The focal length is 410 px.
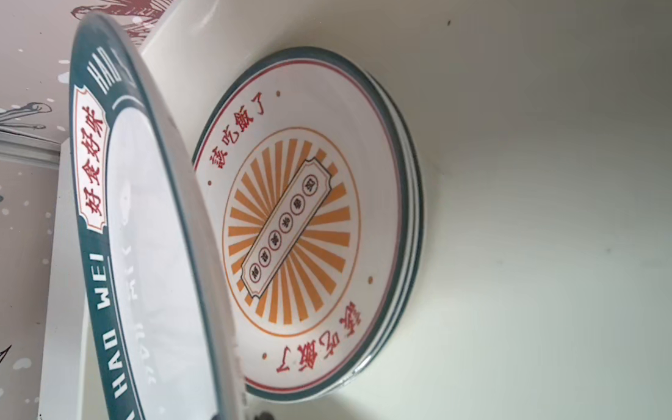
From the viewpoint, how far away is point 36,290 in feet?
2.047

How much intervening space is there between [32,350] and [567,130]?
2.564ft

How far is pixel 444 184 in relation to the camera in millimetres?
199

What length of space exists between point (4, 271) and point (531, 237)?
75.1 cm

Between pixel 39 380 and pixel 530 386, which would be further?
pixel 39 380

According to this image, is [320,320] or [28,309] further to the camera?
[28,309]

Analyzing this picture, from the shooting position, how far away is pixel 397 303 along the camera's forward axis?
179 millimetres

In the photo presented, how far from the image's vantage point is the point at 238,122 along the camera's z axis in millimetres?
265

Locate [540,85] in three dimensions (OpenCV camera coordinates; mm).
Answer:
(74, -45, 177)

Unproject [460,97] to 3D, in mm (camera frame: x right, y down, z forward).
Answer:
(52, -46, 198)

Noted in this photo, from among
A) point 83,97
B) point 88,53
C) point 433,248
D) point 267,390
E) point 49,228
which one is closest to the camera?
point 88,53

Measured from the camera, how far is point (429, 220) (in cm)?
20.1

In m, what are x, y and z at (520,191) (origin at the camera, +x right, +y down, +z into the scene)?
(0.067, -0.007, 0.179)

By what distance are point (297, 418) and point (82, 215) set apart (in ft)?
0.519

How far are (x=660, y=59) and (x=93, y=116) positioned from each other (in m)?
0.201

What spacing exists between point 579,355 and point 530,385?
0.77 inches

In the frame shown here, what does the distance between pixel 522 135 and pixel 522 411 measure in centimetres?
9.7

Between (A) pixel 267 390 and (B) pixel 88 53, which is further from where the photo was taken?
(A) pixel 267 390

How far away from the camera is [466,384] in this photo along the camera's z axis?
0.185 meters

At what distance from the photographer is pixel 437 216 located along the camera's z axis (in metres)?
0.199

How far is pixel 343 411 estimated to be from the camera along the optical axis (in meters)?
0.218

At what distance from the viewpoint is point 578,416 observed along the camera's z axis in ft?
0.532

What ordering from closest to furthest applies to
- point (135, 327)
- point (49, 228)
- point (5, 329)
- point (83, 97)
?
point (83, 97)
point (135, 327)
point (5, 329)
point (49, 228)
